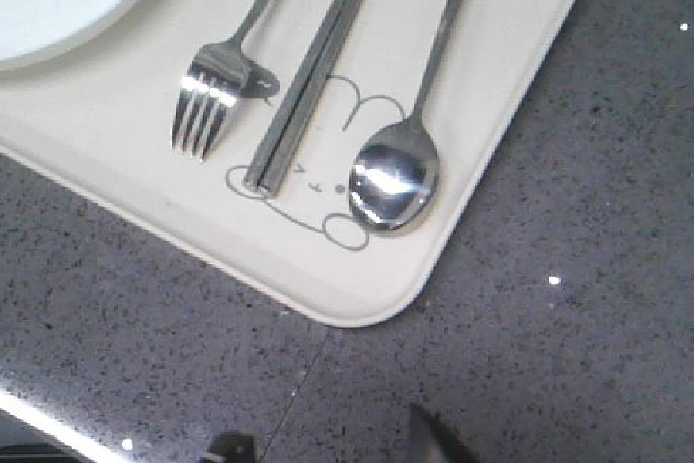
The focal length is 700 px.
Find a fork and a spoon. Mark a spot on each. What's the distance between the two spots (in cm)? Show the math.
Fork: pixel (220, 70), depth ≈ 30.8 cm
Spoon: pixel (393, 176), depth ≈ 29.6 cm
Difference across the image ≈ 8.9 cm
Depth difference = 30.8 - 29.6 = 1.2 cm
Total distance = √(difference across the image² + depth difference²) = √(8.9² + 1.2²) = 9.0 cm
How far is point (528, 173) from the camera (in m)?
0.304
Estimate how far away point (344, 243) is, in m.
0.294
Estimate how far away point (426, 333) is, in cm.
28.5
